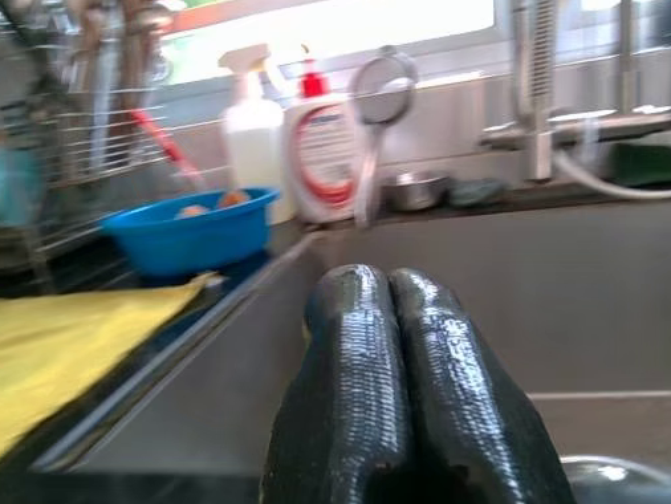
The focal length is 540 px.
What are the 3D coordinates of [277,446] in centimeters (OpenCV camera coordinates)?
(-0.7, 2.3, 6.3)

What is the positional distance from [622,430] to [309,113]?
18.07 inches

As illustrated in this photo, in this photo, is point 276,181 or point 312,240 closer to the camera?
point 312,240

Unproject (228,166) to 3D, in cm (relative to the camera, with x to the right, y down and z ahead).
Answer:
(-12.7, -10.2, 64.7)

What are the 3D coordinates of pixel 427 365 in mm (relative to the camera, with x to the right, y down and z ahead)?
(12, 14, 67)

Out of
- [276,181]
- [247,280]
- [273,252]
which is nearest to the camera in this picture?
[247,280]

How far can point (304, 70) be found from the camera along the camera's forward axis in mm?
601

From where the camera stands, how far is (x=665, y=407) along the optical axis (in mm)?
547

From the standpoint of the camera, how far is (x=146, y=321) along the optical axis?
373 millimetres

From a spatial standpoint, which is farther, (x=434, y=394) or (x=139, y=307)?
(x=139, y=307)

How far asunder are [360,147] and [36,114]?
0.323 m

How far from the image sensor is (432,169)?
61.8 cm

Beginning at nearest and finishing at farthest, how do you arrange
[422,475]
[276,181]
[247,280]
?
[422,475] → [247,280] → [276,181]

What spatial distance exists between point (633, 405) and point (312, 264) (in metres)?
0.372

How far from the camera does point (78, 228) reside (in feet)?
2.042

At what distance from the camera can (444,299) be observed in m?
0.083

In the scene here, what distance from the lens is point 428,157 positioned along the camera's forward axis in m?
0.618

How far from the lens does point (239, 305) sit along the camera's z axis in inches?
16.29

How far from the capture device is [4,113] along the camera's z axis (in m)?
0.536

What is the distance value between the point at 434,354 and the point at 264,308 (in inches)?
15.23

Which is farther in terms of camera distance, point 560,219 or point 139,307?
point 560,219

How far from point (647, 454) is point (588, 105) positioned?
0.351 metres

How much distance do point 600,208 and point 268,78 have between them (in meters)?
0.387
